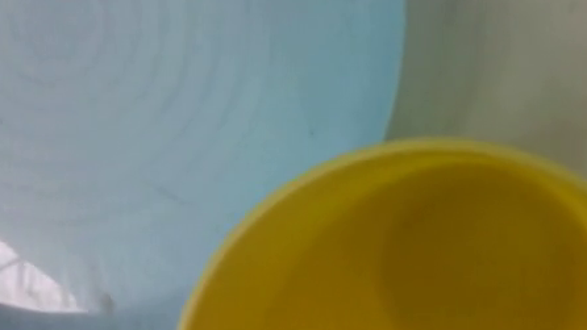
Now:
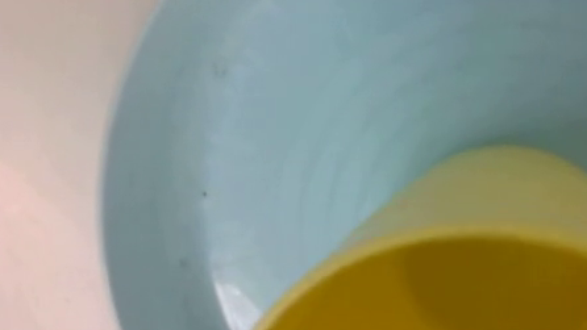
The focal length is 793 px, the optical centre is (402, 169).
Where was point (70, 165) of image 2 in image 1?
out of view
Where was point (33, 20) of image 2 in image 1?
out of view
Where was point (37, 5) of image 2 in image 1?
out of view
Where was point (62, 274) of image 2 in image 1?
out of view
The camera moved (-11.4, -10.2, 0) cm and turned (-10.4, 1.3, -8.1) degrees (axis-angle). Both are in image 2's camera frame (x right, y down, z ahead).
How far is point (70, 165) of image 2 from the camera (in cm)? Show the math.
Match in image 1: out of view, so can't triangulate
Depth ~ 24.6 cm
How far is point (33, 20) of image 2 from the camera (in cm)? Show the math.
Match in image 1: out of view, so can't triangulate
Depth ~ 23.5 cm
